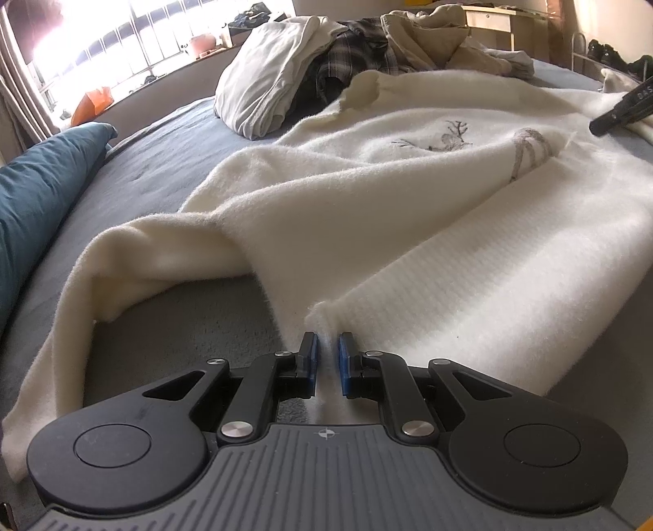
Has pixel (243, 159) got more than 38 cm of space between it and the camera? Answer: No.
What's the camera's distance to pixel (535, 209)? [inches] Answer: The camera is 7.4 in from pixel (535, 209).
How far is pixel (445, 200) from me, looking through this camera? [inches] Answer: The camera is 7.6 in from pixel (445, 200).
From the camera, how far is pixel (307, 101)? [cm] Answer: I'd say 39.9 cm.
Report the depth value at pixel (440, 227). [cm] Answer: Roughly 19.3 cm.
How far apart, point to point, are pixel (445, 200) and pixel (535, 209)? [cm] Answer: I'd say 7.6 cm.
